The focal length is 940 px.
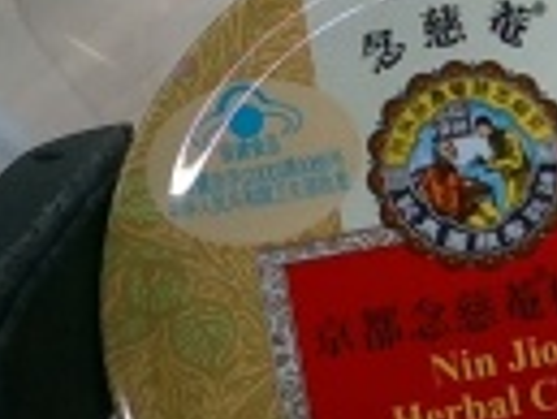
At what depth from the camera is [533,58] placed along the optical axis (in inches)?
3.08

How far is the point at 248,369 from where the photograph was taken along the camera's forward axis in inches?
3.21

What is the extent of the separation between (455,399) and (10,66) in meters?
0.181

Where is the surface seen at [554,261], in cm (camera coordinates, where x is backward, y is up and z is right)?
(-7.8, -0.4, 2.4)

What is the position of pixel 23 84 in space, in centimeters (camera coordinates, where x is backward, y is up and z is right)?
(-23.2, 3.1, -6.0)

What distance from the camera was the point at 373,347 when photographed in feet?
0.262

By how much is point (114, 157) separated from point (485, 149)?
0.119 ft

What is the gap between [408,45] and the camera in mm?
80

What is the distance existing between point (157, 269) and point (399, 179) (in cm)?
2.2

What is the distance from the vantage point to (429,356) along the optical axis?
7.9 cm

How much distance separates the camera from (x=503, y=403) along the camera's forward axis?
7.9 centimetres

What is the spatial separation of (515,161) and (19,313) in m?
0.041

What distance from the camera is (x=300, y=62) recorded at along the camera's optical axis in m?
0.081

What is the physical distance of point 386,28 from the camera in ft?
0.262

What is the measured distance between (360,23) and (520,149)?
0.018 metres

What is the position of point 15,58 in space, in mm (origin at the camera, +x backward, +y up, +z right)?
(-233, 37, -63)

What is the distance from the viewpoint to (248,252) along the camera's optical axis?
3.21 inches
